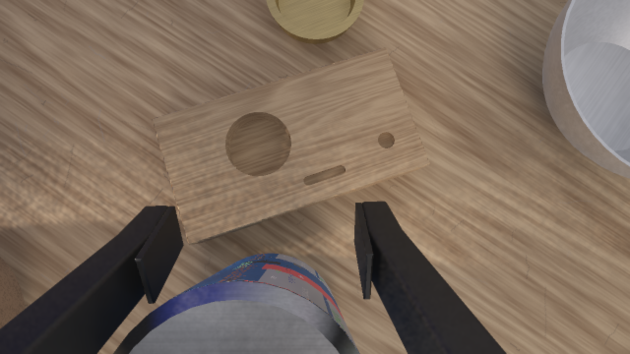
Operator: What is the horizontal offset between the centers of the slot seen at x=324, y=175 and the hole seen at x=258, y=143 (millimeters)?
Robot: 37
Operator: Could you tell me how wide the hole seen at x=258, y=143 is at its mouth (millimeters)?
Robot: 33
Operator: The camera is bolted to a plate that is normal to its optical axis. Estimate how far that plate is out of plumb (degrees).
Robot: 82
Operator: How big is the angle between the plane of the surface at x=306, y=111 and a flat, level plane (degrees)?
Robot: 0
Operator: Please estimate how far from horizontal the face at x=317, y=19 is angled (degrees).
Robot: 0
